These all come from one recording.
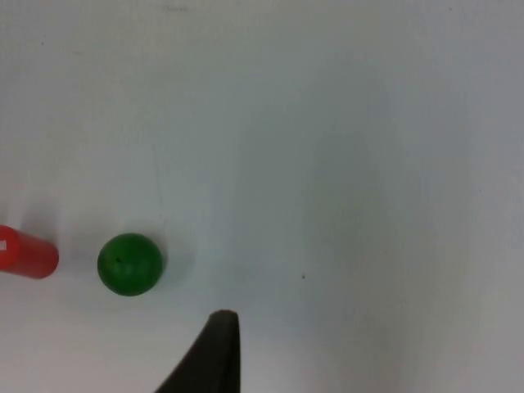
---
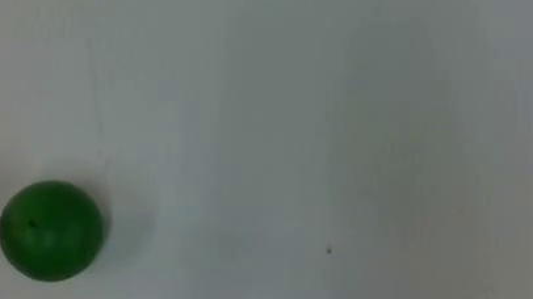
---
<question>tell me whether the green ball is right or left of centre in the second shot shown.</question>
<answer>Left.</answer>
